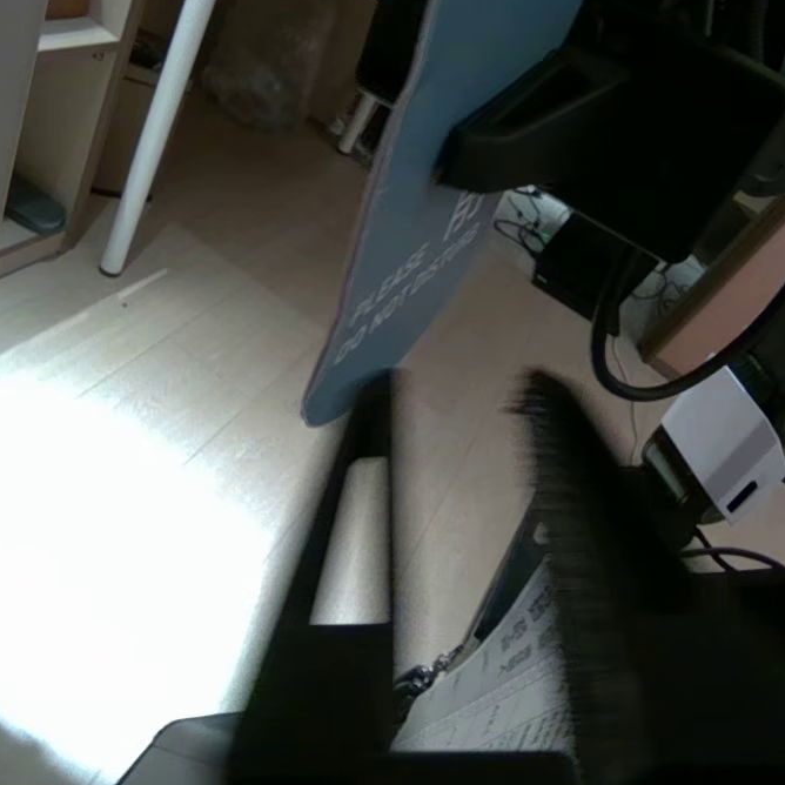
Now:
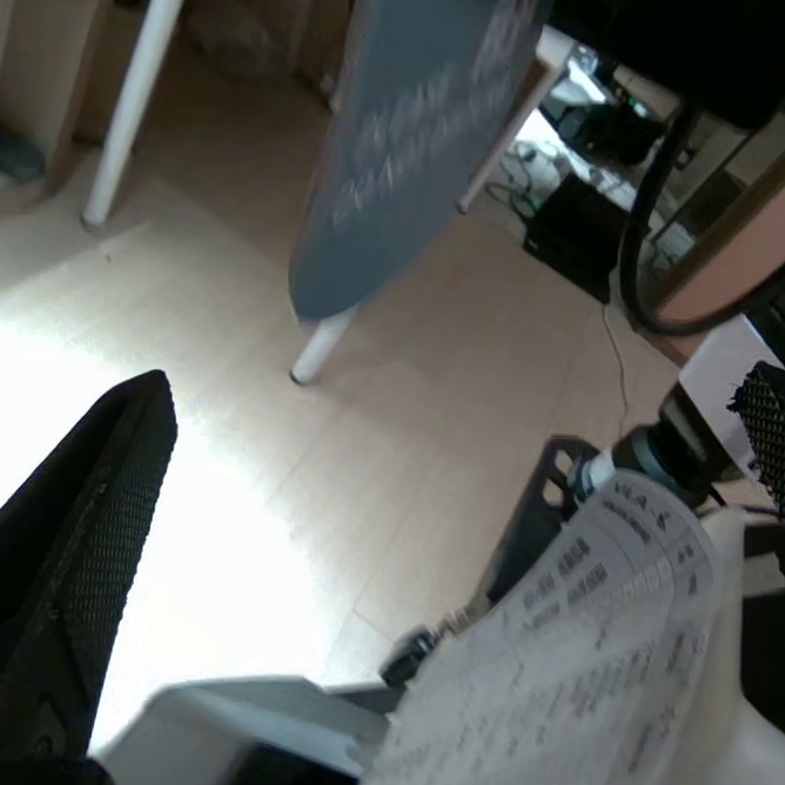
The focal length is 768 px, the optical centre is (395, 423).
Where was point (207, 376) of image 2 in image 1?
[221, 418]
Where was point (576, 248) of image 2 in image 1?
[585, 283]
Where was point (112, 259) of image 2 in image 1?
[129, 305]
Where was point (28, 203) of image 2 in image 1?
[49, 256]
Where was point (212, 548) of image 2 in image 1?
[223, 585]
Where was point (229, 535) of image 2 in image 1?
[240, 572]
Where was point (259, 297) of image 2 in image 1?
[270, 339]
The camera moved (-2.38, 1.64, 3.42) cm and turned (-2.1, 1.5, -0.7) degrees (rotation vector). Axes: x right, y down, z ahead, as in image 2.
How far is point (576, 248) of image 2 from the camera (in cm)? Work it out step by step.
Same point in image 1: (585, 283)
Lens distortion: small
Corrected for the turn = (585, 283) rotated by (2.1, -1.5, 0.7) degrees = (567, 257)
Shift in x = 567 - 576 = -9 px, too small to triangulate
Depth ≈ 237.1 cm
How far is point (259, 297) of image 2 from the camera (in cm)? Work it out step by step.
Same point in image 1: (270, 339)
Lens distortion: small
Corrected for the turn = (270, 339) rotated by (2.1, -1.5, 0.7) degrees = (250, 308)
Shift in y = 308 - 297 = 11 px
Pixels from centre = 308 - 423 = -115 px
Depth = (focal length · move down - pixels from centre · move ahead) / shift = (768 · 1.64 - (-115) · 3.42) / 11 = (1259.52 - (-393.3)) / 11 = 1652.82 / 11 = 150.3 cm
